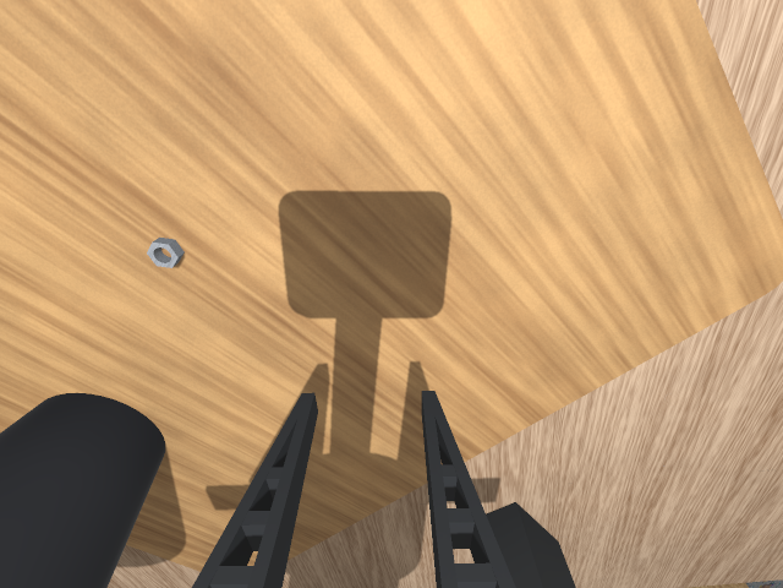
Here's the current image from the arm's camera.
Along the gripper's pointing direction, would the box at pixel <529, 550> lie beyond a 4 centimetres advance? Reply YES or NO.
NO.
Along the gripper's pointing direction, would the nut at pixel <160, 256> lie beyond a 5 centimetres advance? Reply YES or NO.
NO.
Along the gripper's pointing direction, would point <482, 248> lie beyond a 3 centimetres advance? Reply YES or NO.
YES.
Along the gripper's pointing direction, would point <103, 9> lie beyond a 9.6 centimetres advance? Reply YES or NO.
NO.
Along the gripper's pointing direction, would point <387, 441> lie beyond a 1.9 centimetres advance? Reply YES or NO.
YES.
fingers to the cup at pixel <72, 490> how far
roughly 12.4 centimetres
